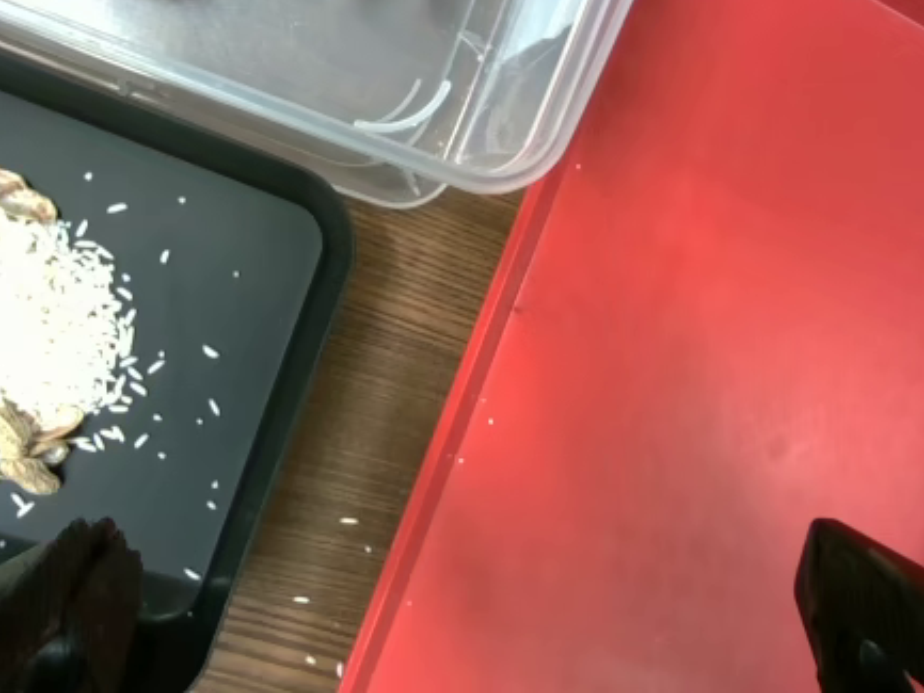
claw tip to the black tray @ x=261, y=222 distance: 18.3 cm
